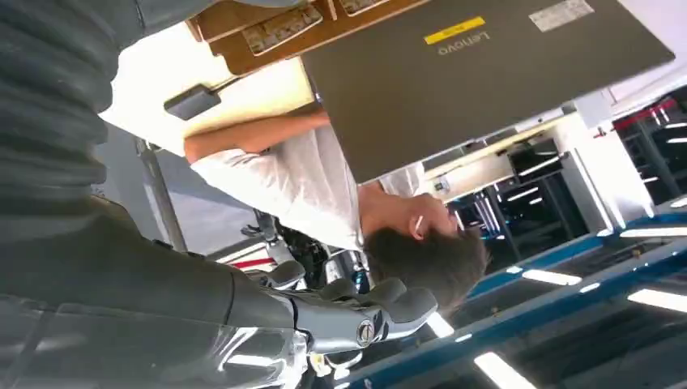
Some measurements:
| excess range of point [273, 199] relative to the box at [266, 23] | 0.43 m |
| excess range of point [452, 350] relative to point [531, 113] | 3.05 m |
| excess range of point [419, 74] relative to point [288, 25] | 0.15 m |
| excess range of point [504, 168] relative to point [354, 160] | 2.51 m |
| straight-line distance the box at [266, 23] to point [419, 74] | 0.20 m |
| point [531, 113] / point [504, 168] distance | 2.76 m |
